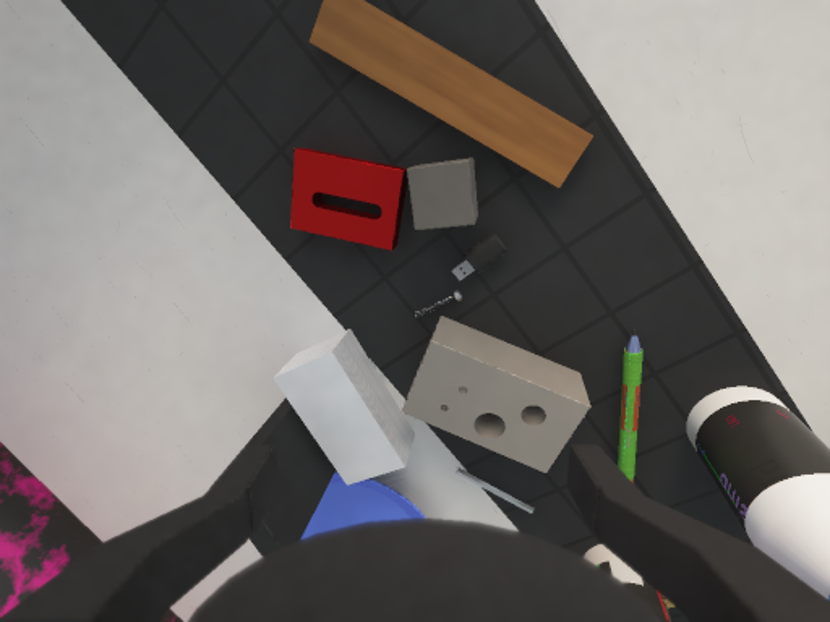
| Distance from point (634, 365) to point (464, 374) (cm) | 10 |
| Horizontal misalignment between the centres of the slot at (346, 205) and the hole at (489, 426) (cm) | 15 |
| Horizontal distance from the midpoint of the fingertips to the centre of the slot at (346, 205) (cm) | 9 |
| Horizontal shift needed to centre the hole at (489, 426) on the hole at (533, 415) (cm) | 3 |
